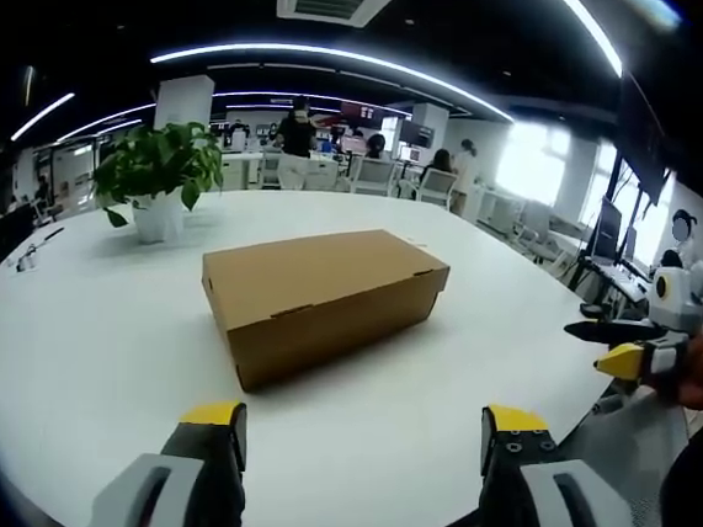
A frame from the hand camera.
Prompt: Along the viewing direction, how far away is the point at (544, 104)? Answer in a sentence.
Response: Measured from the camera, the point at (544, 104) is 2.85 m away.

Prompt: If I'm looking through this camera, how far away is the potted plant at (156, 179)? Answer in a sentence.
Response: The z-distance from the camera to the potted plant at (156, 179) is 0.42 m.

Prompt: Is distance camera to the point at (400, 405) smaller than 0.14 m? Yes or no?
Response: No.

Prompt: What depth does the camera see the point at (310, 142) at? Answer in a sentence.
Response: The point at (310, 142) appears at a camera distance of 2.62 m.

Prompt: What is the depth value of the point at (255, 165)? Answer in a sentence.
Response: The camera is separated from the point at (255, 165) by 3.13 m.

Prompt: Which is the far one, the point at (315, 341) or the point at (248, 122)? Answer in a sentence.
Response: Of the two, the point at (315, 341) and the point at (248, 122), the farther is the point at (248, 122).

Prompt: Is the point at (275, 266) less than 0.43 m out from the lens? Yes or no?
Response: Yes.

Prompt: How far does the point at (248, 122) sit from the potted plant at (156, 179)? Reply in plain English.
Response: Straight-line distance, the potted plant at (156, 179) to the point at (248, 122): 5.97 m.

